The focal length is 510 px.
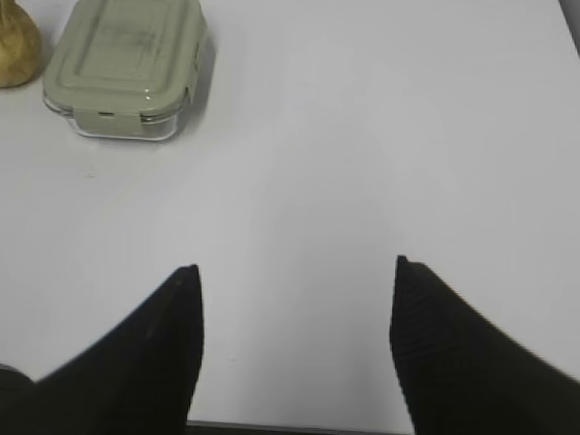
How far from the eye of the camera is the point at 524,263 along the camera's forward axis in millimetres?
375

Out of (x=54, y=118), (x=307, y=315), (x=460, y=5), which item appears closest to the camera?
(x=307, y=315)

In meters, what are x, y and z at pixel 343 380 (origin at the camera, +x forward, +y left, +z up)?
(0.325, -0.034, -0.102)

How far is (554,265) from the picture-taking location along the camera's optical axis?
37.6 cm

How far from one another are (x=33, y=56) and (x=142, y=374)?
1.377 ft

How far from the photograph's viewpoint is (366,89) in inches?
18.13

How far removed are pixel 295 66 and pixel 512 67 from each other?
0.697ft

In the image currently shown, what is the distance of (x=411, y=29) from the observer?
50.9 centimetres

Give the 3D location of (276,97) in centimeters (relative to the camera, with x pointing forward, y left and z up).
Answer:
(44.9, 1.2, 10.7)

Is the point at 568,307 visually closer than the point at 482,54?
Yes

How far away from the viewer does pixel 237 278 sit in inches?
14.09

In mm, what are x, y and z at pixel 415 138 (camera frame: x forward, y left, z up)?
(434, -108, 68)

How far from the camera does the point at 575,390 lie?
71 mm

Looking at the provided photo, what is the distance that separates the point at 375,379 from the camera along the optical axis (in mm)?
326

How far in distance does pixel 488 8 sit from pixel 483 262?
31.0cm

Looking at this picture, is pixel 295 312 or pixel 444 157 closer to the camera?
pixel 295 312

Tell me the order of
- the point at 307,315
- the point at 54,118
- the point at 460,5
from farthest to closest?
the point at 460,5, the point at 54,118, the point at 307,315

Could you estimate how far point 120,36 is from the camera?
39.1 centimetres

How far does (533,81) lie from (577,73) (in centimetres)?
5.1

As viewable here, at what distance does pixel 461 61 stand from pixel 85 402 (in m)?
0.494

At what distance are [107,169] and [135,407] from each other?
35.2 cm

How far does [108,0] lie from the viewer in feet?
1.351

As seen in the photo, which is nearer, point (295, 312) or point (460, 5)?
point (295, 312)
